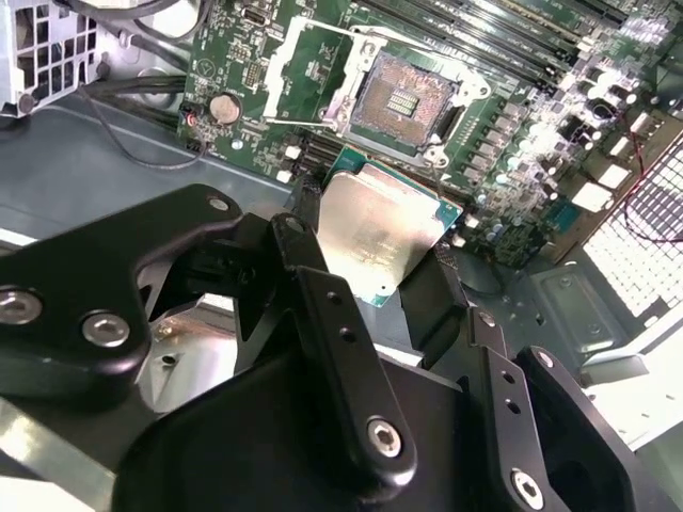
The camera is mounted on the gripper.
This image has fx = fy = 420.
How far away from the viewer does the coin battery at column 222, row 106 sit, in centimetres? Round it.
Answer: 29 cm
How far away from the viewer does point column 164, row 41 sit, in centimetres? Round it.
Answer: 29 cm
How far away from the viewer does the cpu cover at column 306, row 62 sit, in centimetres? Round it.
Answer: 28 cm
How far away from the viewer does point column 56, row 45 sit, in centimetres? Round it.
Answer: 24 cm
